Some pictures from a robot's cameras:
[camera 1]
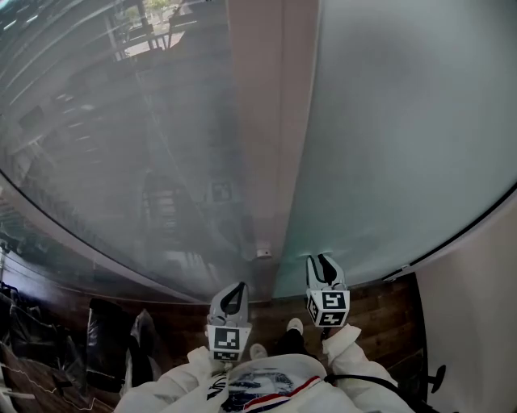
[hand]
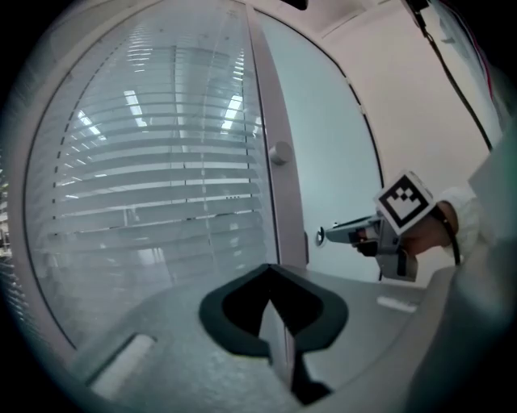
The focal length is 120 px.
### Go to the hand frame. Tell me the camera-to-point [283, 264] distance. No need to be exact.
157 mm

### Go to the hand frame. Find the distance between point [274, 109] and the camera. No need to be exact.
166 mm

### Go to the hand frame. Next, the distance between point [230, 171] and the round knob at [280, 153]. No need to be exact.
71 mm

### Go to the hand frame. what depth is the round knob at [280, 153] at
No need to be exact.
157 mm

